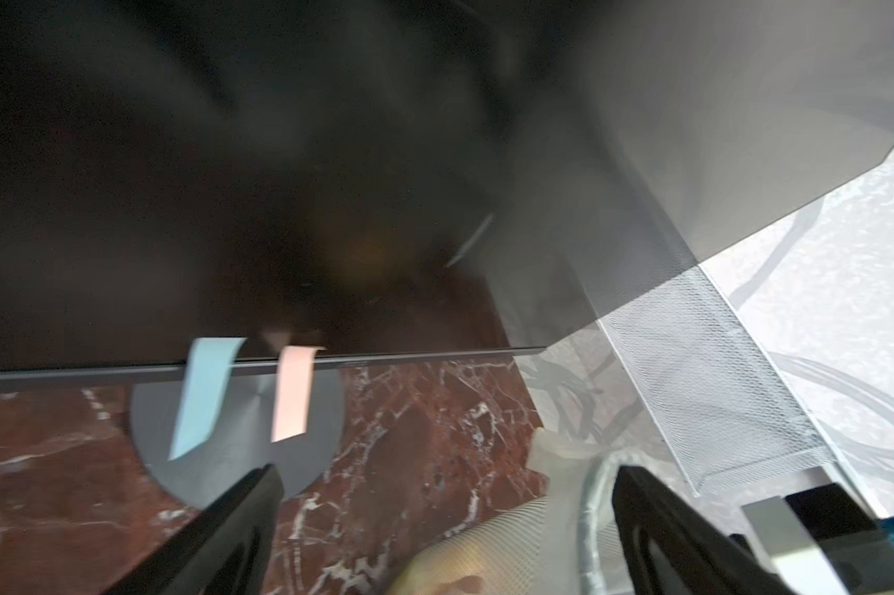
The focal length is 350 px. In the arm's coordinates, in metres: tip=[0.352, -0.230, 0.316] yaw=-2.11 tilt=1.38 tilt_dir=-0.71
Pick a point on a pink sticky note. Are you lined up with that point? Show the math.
Pink sticky note: at (292, 392)
Where the gripper would land if lowered straight down: below the picture
Error right in the picture ≈ -0.011 m
Error up in the picture ≈ 0.087 m
Picture right, in the arm's axes = (cos(yaw), sin(yaw)) = (cos(-2.11), sin(-2.11)) = (-0.513, -0.858)
Picture up, in the arm's axes = (-sin(yaw), cos(yaw)) = (0.858, -0.513)
Move = error right × picture right + error up × picture up = -0.011 × (-0.513, -0.858) + 0.087 × (0.858, -0.513) = (0.080, -0.035) m
Target = tip + move = (0.352, -0.230) + (0.080, -0.035) = (0.432, -0.265) m
Distance to move = √(0.080² + (-0.035)²) = 0.087 m
Lined up (within 0.02 m)? 0.087 ≥ 0.02, so no
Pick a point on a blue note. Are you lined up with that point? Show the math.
Blue note: at (202, 397)
Where the gripper would land if lowered straight down: below the picture
Error right in the picture ≈ -0.054 m
Error up in the picture ≈ 0.063 m
Picture right, in the arm's axes = (cos(yaw), sin(yaw)) = (cos(-2.11), sin(-2.11)) = (-0.513, -0.858)
Picture up, in the arm's axes = (-sin(yaw), cos(yaw)) = (0.858, -0.513)
Move = error right × picture right + error up × picture up = -0.054 × (-0.513, -0.858) + 0.063 × (0.858, -0.513) = (0.082, 0.014) m
Target = tip + move = (0.352, -0.230) + (0.082, 0.014) = (0.434, -0.216) m
Distance to move = √(0.082² + 0.014²) = 0.083 m
Lined up (within 0.02 m)? 0.083 ≥ 0.02, so no
